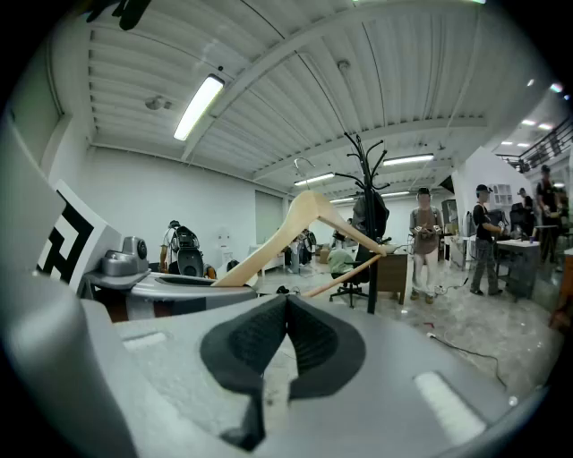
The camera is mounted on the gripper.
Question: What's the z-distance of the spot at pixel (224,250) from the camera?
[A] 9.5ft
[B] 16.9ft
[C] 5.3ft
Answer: [A] 9.5ft

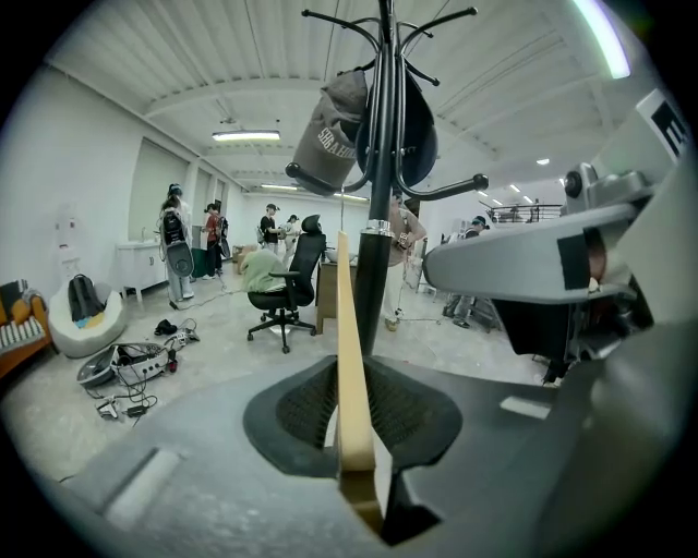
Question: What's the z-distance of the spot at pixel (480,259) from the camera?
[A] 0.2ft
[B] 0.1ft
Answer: [A] 0.2ft

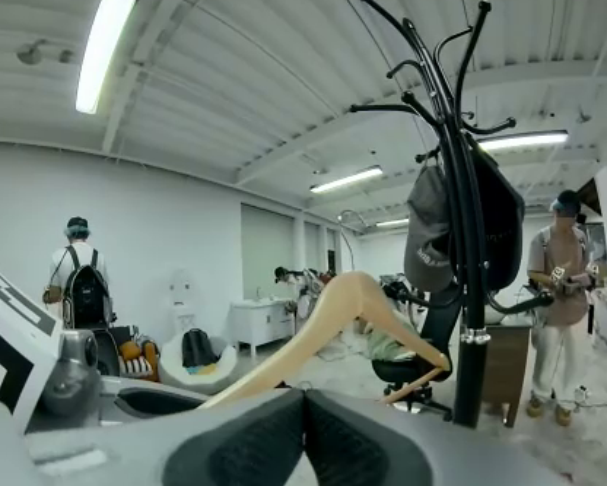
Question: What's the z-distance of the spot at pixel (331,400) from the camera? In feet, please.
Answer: 0.3ft.

